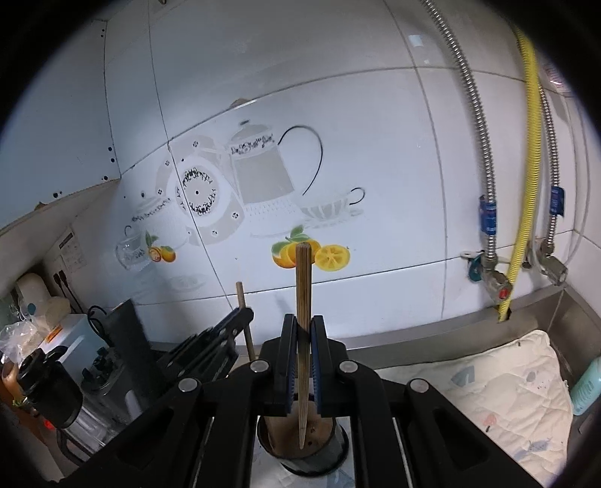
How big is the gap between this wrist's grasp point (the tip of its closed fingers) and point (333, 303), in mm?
202

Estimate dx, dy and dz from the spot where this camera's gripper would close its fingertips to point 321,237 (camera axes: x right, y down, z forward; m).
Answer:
(0.023, -0.063, 0.154)

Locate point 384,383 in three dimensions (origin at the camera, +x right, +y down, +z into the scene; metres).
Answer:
(0.029, 0.045, 0.070)

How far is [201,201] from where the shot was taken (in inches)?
11.18

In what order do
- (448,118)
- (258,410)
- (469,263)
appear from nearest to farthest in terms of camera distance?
(258,410) < (448,118) < (469,263)

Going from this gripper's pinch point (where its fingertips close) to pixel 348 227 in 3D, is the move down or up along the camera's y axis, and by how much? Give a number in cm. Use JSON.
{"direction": "up", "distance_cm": 7.5}

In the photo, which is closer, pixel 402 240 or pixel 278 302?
pixel 402 240

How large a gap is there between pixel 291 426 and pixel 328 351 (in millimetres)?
242

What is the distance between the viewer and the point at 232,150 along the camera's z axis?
0.249m

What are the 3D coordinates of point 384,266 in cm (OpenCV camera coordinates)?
(10.7, 1.0, 28.8)

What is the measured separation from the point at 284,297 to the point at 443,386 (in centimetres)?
30.6

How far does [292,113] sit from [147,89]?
0.236 m

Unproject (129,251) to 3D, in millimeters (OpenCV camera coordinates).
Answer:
(-324, -14, 345)

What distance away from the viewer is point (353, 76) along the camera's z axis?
192 mm

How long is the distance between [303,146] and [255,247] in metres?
0.143

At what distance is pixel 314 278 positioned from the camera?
31.0cm

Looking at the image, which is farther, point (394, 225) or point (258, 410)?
point (394, 225)

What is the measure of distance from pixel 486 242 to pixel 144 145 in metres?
0.491

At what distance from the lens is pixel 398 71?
0.179 metres

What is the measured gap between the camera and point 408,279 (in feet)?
0.952

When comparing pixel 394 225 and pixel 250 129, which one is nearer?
pixel 250 129

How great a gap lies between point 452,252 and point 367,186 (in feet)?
0.489

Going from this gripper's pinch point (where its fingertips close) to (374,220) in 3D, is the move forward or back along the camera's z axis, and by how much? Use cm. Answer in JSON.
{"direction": "forward", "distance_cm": 13.4}

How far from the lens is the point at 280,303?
338 millimetres

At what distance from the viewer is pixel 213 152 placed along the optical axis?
252 mm

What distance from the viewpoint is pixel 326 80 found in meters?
0.199

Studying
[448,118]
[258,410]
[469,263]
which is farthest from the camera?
[469,263]
